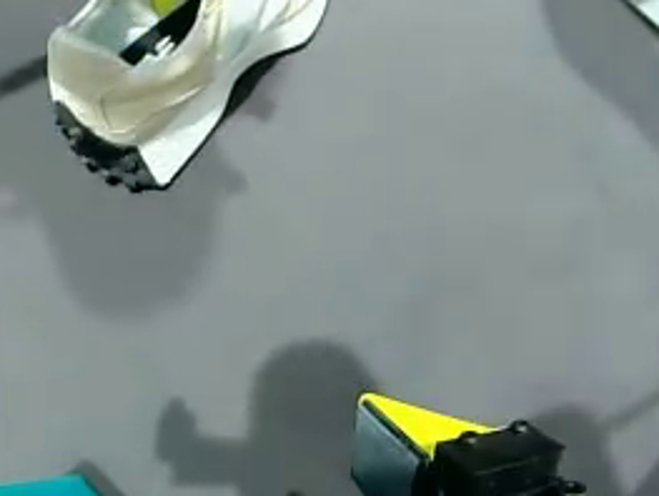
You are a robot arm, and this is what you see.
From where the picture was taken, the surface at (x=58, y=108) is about 296 millimetres away.
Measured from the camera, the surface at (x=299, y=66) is 375 millimetres away.
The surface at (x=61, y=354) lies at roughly 291 millimetres from the camera.
